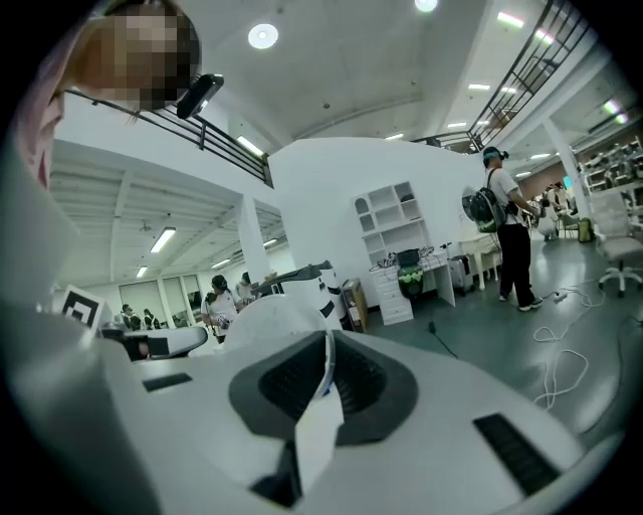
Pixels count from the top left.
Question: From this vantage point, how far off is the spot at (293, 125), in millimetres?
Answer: about 4365 mm

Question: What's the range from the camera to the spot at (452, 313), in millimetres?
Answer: about 1447 mm

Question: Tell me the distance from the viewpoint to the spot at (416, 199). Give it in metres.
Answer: about 1.987 m

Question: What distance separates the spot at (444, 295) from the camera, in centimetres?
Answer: about 183.3 cm

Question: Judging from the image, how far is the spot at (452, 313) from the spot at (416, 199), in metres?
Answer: about 1.629 m

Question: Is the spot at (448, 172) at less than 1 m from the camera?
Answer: no

